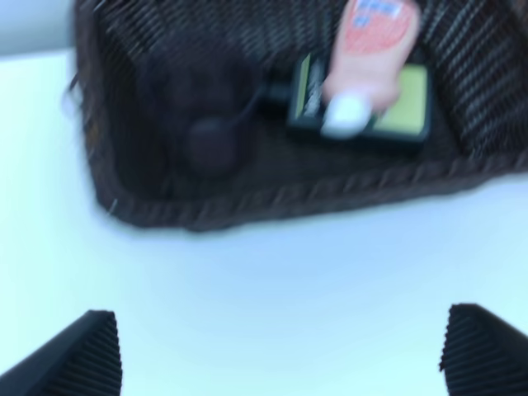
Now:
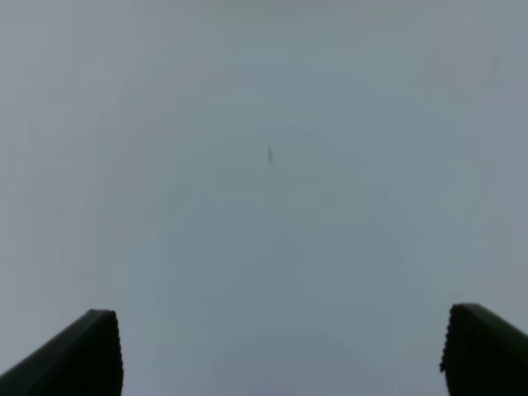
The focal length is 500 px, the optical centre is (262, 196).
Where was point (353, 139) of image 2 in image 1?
out of view
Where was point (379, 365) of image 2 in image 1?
out of view
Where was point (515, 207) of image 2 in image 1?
out of view
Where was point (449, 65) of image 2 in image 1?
out of view
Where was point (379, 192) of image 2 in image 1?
out of view
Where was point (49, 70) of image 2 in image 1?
out of view
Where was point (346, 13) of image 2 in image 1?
[346, 346]
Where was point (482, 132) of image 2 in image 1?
out of view
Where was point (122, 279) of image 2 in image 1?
out of view
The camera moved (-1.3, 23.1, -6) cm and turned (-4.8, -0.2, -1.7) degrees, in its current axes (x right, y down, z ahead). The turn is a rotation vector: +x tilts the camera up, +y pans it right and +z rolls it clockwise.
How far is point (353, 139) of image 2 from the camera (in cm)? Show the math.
Same point in image 1: out of view, so can't triangulate
Estimated depth ≈ 39.9 cm
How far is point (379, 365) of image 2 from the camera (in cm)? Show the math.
Same point in image 1: out of view, so can't triangulate
Estimated depth ≈ 35.9 cm
